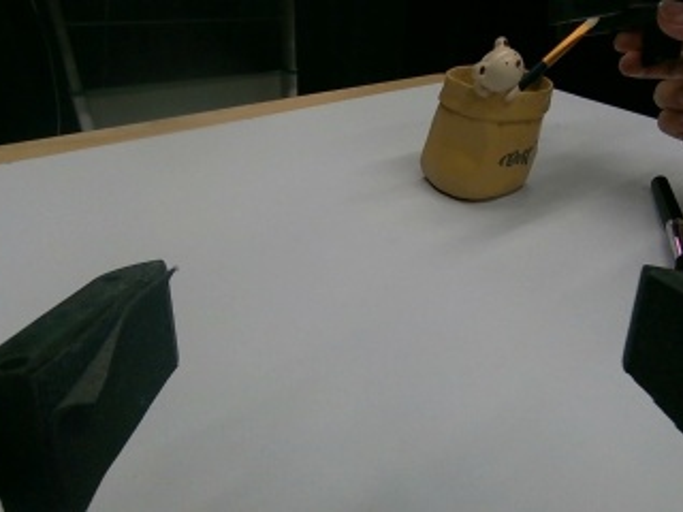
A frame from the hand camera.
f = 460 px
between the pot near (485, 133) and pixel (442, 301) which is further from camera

pot near (485, 133)

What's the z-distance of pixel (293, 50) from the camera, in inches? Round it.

69

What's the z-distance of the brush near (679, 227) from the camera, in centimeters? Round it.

29

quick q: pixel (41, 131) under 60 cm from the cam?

no

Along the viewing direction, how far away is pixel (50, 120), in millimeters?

1553

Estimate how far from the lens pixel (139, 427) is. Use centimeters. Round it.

18

